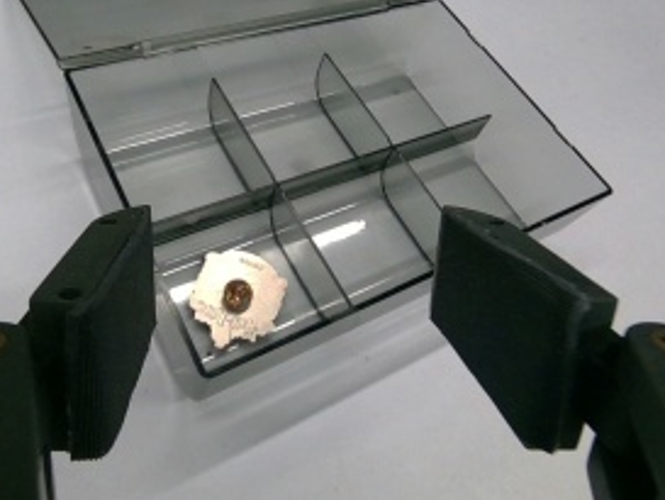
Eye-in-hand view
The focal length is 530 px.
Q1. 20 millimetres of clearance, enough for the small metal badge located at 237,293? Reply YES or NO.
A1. NO

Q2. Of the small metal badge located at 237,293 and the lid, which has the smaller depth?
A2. small metal badge

